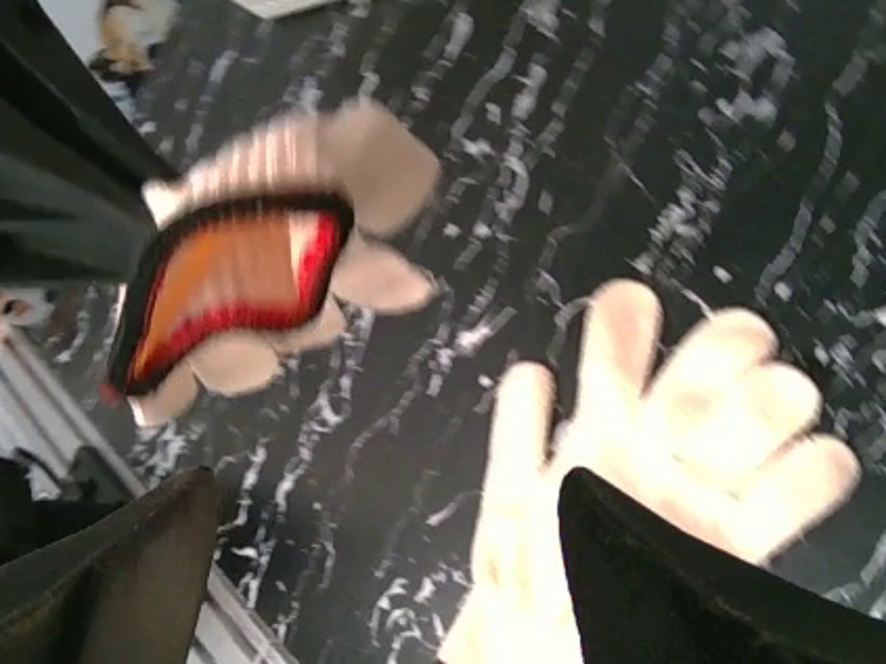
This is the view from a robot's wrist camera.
Input: The gripper tips — how far from the glove at <709, 449>?
[a] 8.7 inches
[b] 16.2 inches
[c] 2.5 inches
[d] 4.7 inches
Output: [a] 8.7 inches
